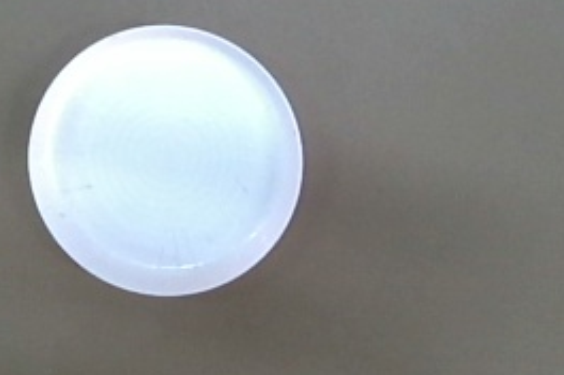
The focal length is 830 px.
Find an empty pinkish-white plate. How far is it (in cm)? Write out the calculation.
Position in the image: (164, 162)
Opposite edges: (28, 160), (303, 160)
Size in the image = 303 - 28 = 275 px
Actual size ≈ 18.6 cm
Depth = focal length · actual size / size in the image = 830 · 18.6 / 275 = 56.1 cm
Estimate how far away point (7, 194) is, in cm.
58.5
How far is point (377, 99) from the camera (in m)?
0.555
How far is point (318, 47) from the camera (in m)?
0.553
